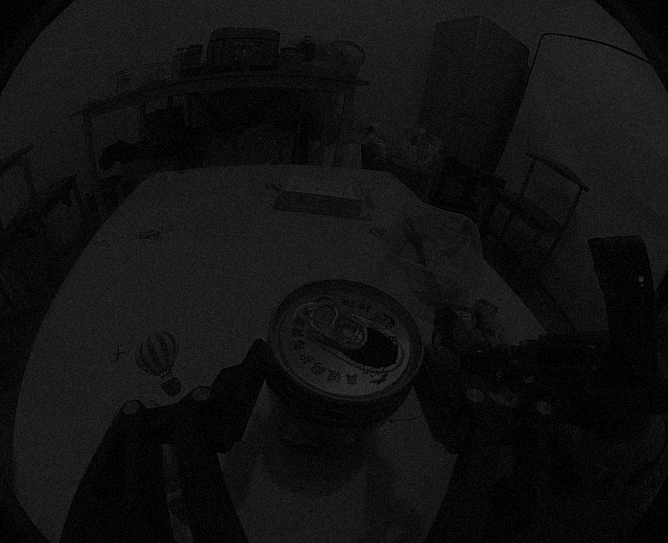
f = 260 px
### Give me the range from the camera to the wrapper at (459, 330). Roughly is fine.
Approx. 0.16 meters

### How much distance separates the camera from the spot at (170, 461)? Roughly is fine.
Approx. 0.10 meters

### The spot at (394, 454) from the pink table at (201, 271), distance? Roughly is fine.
Approx. 0.24 meters

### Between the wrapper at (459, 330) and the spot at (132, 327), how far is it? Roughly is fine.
Approx. 0.27 meters

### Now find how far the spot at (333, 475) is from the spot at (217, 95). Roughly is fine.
Approx. 2.02 meters

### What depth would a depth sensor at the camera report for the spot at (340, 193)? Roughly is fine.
Approx. 0.36 meters

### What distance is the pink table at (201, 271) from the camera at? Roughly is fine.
Approx. 0.24 meters

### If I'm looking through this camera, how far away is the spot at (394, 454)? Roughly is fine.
Approx. 0.13 meters

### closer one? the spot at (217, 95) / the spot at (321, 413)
The spot at (321, 413)

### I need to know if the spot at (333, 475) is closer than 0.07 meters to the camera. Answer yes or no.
No

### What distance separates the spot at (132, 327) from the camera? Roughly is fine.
Approx. 0.17 meters

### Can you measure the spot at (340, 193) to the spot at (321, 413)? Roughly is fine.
Approx. 0.33 meters

